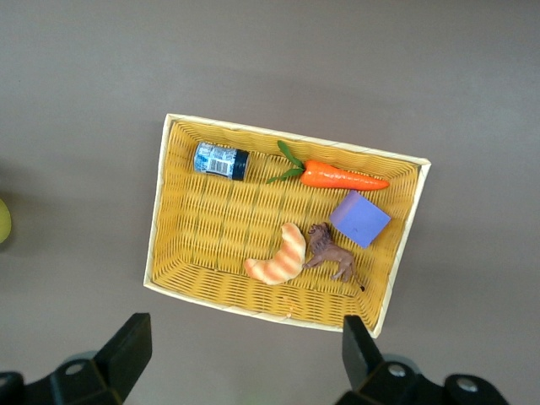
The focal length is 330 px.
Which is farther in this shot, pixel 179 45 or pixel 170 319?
pixel 170 319

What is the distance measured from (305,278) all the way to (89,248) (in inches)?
13.99

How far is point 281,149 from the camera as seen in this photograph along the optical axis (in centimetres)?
42.9

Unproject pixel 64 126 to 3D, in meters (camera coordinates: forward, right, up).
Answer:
(0.494, -0.316, 0.117)

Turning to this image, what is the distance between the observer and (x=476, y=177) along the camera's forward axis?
481mm

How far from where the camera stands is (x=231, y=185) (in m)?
0.488

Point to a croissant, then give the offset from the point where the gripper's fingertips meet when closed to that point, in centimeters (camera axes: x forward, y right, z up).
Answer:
(278, 257), offset (30.4, 2.1, -1.7)

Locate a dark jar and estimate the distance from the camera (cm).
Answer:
(221,161), 42.7 cm

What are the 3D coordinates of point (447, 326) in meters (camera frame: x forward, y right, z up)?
(0.523, 0.284, -0.198)

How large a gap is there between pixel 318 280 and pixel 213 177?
223 millimetres

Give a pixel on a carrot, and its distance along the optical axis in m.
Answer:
[341, 177], 0.451 m

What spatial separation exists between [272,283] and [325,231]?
106mm

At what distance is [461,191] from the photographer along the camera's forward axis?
0.486 m

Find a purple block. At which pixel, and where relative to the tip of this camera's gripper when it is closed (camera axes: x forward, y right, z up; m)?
(360, 218), offset (0.274, 0.130, 0.040)

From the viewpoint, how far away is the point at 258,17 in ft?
1.483

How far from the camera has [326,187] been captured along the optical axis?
46.5 cm

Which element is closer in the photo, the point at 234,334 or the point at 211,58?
the point at 211,58

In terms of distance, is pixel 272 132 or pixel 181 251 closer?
pixel 272 132

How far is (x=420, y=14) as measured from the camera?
0.443 m

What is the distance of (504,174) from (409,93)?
0.188 meters

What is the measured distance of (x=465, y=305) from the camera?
0.517m
